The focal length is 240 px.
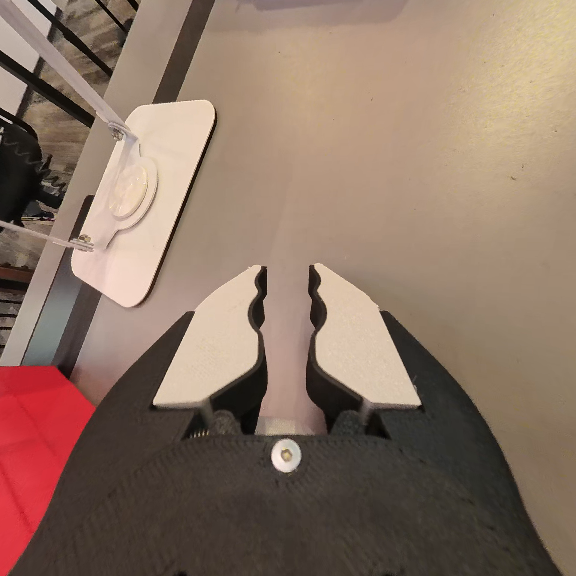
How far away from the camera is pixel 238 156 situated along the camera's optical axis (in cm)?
22.0

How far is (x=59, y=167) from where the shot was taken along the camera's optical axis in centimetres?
221.2

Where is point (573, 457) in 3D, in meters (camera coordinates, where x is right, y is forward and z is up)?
(0.120, 0.102, -0.072)

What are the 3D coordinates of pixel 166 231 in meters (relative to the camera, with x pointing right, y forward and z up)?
(-0.119, 0.236, 0.055)

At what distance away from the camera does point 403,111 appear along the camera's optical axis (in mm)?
162

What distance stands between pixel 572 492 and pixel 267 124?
288 mm

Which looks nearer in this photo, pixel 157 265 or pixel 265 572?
pixel 265 572

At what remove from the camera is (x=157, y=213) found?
24.8 centimetres

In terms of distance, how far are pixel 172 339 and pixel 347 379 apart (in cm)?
5.7

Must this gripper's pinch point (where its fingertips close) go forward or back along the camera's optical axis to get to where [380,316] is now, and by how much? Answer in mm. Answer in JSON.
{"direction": "back", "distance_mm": 52}

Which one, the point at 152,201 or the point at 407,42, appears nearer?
the point at 407,42

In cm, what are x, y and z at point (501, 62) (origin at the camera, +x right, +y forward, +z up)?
(12.5, 14.2, 13.2)

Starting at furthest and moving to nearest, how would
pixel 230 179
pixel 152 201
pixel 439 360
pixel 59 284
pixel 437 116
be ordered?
pixel 59 284
pixel 152 201
pixel 230 179
pixel 437 116
pixel 439 360

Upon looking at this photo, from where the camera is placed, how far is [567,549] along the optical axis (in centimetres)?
9.8

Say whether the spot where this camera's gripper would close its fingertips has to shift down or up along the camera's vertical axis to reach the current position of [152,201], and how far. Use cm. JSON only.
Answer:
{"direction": "up", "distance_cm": 8.0}

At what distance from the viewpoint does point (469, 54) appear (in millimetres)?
150

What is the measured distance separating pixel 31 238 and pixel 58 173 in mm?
633

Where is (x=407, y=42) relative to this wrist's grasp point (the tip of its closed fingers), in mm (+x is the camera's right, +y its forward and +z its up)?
(84, 27, 161)

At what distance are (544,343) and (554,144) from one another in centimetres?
10.2

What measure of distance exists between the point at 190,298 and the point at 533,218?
0.233 m

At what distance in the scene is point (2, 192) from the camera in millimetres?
1082

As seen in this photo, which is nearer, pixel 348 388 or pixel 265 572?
pixel 265 572

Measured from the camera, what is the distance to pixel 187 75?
27.9cm

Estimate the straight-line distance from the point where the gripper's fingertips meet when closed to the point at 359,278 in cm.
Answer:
4.7

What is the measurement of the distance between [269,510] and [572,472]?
0.466 ft

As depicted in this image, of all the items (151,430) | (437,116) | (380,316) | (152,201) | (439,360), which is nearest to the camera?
(151,430)

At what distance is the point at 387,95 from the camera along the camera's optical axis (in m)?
0.169
